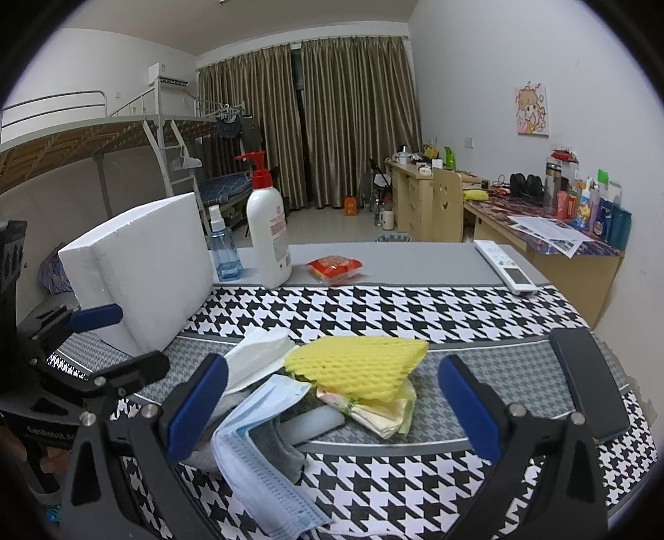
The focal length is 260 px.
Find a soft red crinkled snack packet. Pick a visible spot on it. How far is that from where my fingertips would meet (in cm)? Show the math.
Where the fingertips would meet: at (334, 352), depth: about 12.9 cm
Soft red crinkled snack packet: at (333, 268), depth: about 37.5 cm
Ahead = object depth - fingertip depth = 37.5 - 12.9 = 24.6 cm
Right of the fingertips: about 0.0 cm
Down from the fingertips: about -5.7 cm
Straight-line distance = sqrt(ahead^2 + right^2 + down^2) = sqrt(24.6^2 + 0.0^2 + (-5.7)^2) = 25.3 cm
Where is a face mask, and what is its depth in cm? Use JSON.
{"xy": [268, 495], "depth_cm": 11.3}
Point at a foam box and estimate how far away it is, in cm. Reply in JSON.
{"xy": [144, 261], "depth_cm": 22.2}
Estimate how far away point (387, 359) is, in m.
0.174
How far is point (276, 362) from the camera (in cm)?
22.1
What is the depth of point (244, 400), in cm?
18.0
